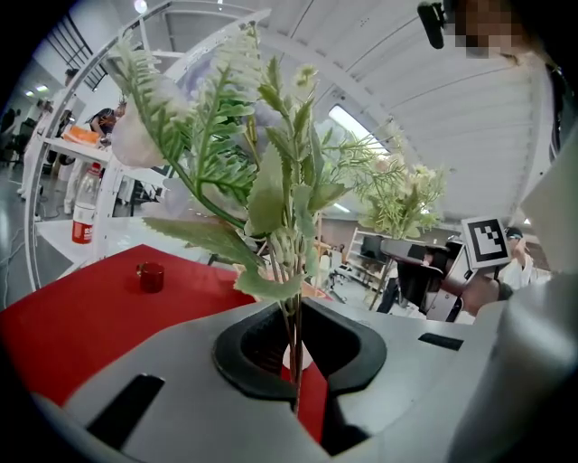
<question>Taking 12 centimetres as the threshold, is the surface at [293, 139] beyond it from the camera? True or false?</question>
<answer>false</answer>
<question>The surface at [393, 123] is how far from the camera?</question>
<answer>131.8 centimetres</answer>
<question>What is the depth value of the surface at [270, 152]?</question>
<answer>8.6 centimetres</answer>
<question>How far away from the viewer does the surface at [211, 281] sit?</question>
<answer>37.4 centimetres</answer>
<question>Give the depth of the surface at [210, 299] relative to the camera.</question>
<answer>29.1 centimetres</answer>
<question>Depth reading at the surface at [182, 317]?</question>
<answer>19.5 centimetres</answer>
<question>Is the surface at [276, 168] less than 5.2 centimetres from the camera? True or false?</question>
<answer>false</answer>
